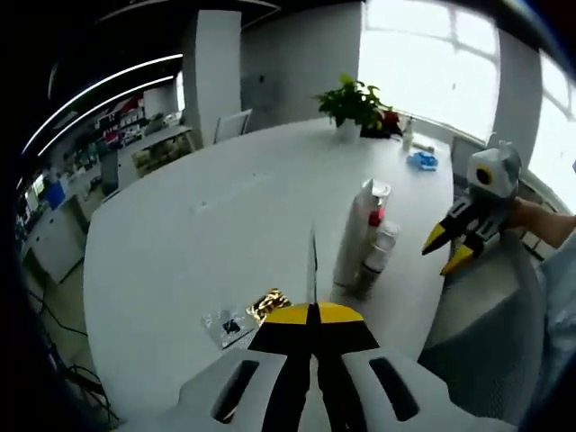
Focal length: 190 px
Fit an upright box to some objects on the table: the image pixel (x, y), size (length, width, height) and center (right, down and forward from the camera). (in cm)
1. white bottle: [379, 254], [5.8, 2.7, 11.9], [11.9, 7.4, 24.1] cm

